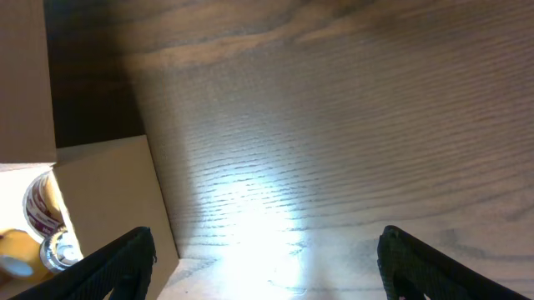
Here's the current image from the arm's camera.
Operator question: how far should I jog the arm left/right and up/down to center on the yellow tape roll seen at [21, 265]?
23.4 cm to the left; 13.8 cm down

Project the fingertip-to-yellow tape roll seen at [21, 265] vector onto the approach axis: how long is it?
approximately 11.4 cm

